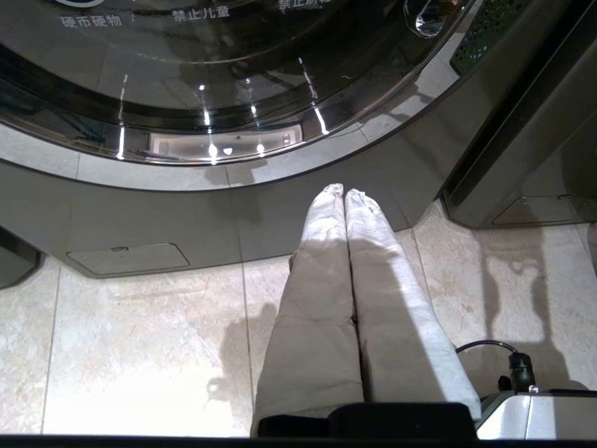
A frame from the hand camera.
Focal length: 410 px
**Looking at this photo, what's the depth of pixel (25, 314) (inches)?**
28.6 in

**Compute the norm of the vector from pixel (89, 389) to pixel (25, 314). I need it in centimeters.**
18.6 cm

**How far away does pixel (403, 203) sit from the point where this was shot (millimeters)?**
662 mm

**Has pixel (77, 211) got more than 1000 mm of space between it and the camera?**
no

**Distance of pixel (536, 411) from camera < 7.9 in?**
no

